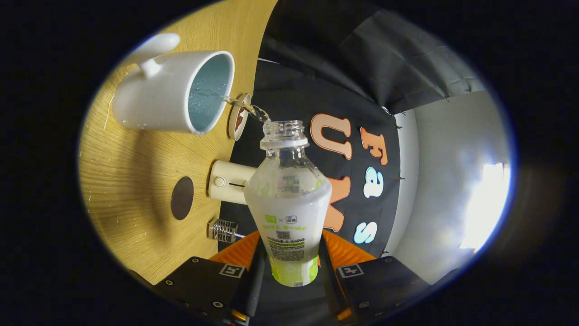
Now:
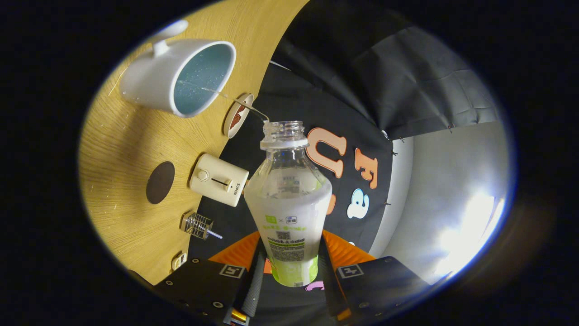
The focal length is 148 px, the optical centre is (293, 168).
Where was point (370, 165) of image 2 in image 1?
[377, 141]
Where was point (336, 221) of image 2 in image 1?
[355, 202]
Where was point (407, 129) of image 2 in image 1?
[406, 102]
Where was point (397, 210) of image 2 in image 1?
[412, 183]
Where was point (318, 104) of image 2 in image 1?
[313, 91]
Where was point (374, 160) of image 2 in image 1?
[380, 136]
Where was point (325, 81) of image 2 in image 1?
[314, 67]
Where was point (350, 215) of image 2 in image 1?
[367, 195]
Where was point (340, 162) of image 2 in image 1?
[347, 143]
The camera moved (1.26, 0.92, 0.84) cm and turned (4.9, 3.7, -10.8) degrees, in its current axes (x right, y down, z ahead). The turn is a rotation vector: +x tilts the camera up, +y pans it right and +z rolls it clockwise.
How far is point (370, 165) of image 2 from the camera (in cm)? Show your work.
Same point in image 1: (377, 141)
Lens distortion: too large to triangulate
Estimated depth ≈ 109.9 cm
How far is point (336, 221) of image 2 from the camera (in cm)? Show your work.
Same point in image 1: (355, 202)
Lens distortion: too large to triangulate
Estimated depth ≈ 83.1 cm
